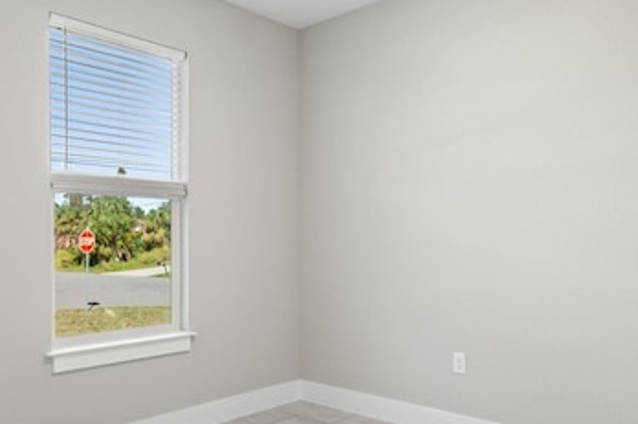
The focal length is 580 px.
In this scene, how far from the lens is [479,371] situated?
3367mm

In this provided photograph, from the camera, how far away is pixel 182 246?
11.7 feet

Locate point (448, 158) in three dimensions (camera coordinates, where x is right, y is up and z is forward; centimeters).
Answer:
(77, 31, 357)

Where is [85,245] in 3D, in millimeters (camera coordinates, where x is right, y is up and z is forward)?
(-1281, -182, 3103)

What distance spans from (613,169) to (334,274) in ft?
6.19

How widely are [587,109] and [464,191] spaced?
774 mm

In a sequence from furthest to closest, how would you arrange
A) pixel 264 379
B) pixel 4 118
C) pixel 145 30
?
pixel 264 379 → pixel 145 30 → pixel 4 118

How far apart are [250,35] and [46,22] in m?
1.45

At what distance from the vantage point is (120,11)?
3.24 m

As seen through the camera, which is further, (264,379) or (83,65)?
(264,379)

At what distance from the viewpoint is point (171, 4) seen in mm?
3510

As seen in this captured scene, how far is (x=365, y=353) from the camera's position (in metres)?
3.91

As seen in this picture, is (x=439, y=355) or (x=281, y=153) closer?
(x=439, y=355)

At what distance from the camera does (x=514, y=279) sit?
3266mm

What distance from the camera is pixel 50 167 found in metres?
2.92

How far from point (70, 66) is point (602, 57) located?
107 inches

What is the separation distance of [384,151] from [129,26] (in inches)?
68.3

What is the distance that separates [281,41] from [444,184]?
1634mm

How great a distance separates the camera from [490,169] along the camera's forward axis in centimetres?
338

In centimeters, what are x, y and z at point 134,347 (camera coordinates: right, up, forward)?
(-105, -77, 320)

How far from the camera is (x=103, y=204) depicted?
10.5 feet

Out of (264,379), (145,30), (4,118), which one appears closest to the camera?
(4,118)

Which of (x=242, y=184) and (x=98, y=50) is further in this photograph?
(x=242, y=184)
